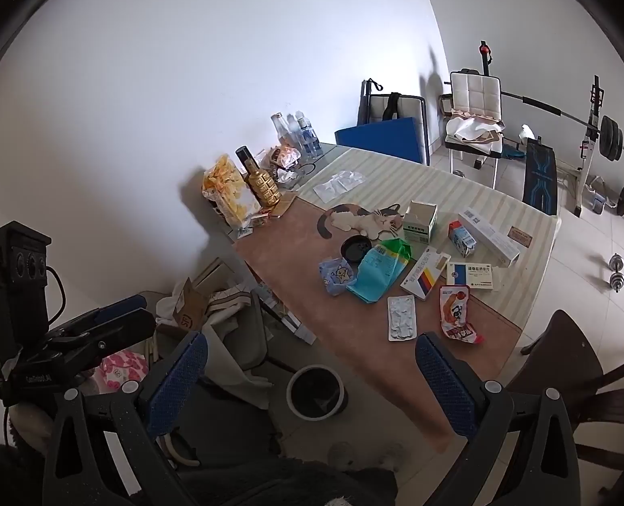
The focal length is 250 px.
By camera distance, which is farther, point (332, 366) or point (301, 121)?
point (332, 366)

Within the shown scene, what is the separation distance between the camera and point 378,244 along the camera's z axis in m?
0.625

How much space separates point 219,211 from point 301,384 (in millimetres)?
828

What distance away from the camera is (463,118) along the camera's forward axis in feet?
4.277

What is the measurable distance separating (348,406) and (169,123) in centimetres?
147.1

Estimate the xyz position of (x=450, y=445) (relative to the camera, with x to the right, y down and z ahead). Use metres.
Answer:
(0.273, 0.372, 0.316)

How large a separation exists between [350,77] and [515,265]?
1.257 metres

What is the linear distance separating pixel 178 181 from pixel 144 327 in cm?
95.7

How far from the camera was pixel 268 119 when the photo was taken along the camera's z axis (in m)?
1.010

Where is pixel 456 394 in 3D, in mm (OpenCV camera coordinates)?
(53, 52, 69)

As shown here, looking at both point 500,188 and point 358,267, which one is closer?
point 358,267

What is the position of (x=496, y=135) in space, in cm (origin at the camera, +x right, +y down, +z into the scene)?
(120.5, -78.3, 115.0)

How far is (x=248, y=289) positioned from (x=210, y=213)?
1.265 feet

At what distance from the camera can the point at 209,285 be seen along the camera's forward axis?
1.151 m

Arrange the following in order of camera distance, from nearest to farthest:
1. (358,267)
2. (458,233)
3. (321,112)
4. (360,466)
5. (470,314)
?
(470,314) < (458,233) < (358,267) < (360,466) < (321,112)

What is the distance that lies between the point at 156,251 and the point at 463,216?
1162 millimetres

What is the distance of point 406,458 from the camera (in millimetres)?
760

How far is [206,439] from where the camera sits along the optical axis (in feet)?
2.074

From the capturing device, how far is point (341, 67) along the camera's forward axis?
107.7 centimetres

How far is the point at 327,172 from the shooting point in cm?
99.5

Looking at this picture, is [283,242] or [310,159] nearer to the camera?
[283,242]

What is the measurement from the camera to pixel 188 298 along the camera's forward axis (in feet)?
3.034

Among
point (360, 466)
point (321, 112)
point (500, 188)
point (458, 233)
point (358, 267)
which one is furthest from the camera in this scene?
point (500, 188)
